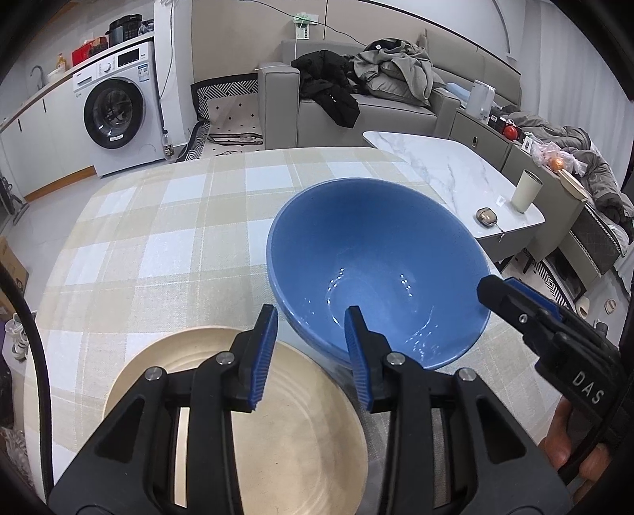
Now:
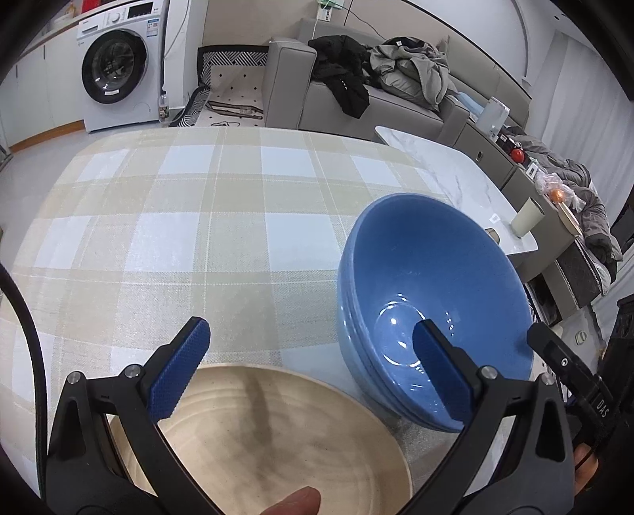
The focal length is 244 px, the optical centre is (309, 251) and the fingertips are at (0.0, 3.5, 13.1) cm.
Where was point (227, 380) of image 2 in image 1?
[207, 343]
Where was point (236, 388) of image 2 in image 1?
[214, 350]
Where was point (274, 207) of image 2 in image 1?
[256, 216]
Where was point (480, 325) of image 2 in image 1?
[438, 287]
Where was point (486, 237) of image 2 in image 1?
[429, 205]
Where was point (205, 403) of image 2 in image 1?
[190, 363]
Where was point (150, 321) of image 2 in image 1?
[156, 312]
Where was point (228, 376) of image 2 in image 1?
[207, 340]
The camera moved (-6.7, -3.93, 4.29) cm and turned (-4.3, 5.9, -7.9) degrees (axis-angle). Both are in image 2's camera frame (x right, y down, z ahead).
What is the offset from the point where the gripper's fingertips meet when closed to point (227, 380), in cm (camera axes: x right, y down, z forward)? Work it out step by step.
Match in image 1: (207, 343)
Lens distortion: too large to triangulate
Estimated depth ~ 16.0 cm
Right of the camera ~ -6.3 cm
Down from the camera ~ 9.9 cm
Offset = (right, down, depth) - fingertips = (-6.3, 9.9, 16.0) - (0.0, 3.5, 13.1) = (-6.3, 6.4, 2.9) cm
If I closed now, would that point be between the fingertips? no
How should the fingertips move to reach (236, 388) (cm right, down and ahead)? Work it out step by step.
Match in image 1: (214, 350)
Lens distortion: too large to triangulate
Estimated depth ~ 16.0 cm
Right of the camera ~ -5.6 cm
Down from the camera ~ 10.5 cm
Offset = (right, down, depth) - fingertips = (-5.6, 10.5, 16.0) - (0.0, 3.5, 13.1) = (-5.6, 7.0, 2.9) cm
If I closed now, would that point be between the fingertips? no
